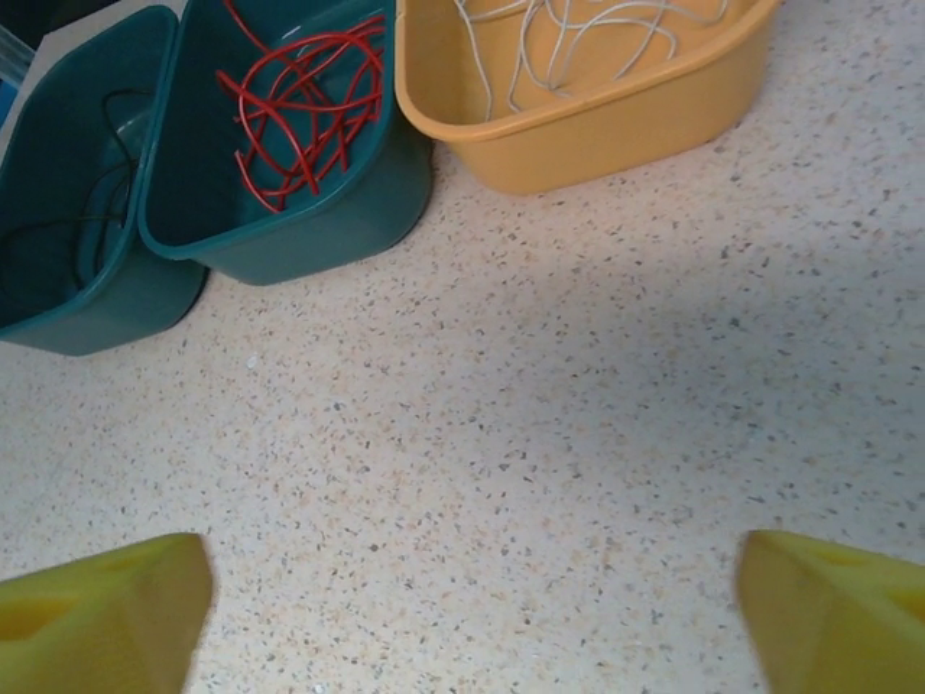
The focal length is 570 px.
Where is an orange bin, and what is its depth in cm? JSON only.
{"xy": [667, 107], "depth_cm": 21.9}
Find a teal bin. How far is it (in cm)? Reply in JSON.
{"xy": [68, 304], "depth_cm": 30.7}
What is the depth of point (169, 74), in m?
0.349
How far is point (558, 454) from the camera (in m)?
0.234
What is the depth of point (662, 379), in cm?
22.7
